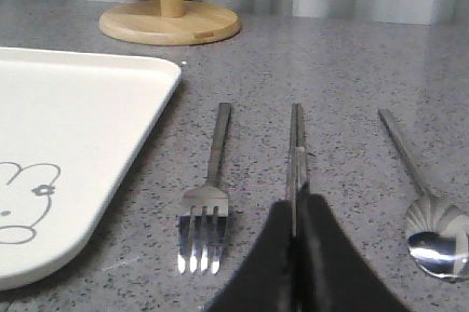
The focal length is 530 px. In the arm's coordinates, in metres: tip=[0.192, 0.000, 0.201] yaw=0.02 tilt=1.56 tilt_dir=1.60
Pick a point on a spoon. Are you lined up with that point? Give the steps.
Spoon: at (445, 247)
Going straight down, the gripper lands: below the image
Error right in the image: about 0.071 m
Error up in the image: about 0.114 m
Image right, in the arm's axes = (cos(yaw), sin(yaw)) = (cos(0.02), sin(0.02)) = (1.000, 0.020)
Image up, in the arm's axes = (-sin(yaw), cos(yaw)) = (-0.020, 1.000)
Move = error right * image right + error up * image up = 0.071 * (1.000, 0.020) + 0.114 * (-0.020, 1.000) = (0.069, 0.115) m
Target = tip + move = (0.192, 0.000) + (0.069, 0.115) = (0.261, 0.115) m
Distance to move = sqrt(0.069^2 + 0.115^2) = 0.134 m
Lined up (within 0.02 m)? 0.134 >= 0.02, so no
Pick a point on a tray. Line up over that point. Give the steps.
Tray: at (49, 126)
Going straight down, the gripper lands: below the image
Error right in the image: about -0.163 m
Error up in the image: about 0.221 m
Image right, in the arm's axes = (cos(yaw), sin(yaw)) = (cos(0.02), sin(0.02)) = (1.000, 0.020)
Image up, in the arm's axes = (-sin(yaw), cos(yaw)) = (-0.020, 1.000)
Move = error right * image right + error up * image up = -0.163 * (1.000, 0.020) + 0.221 * (-0.020, 1.000) = (-0.167, 0.218) m
Target = tip + move = (0.192, 0.000) + (-0.167, 0.218) = (0.025, 0.218) m
Distance to move = sqrt((-0.167)^2 + 0.218^2) = 0.275 m
Lined up before moving (within 0.02 m)? 0.275 >= 0.02, so no
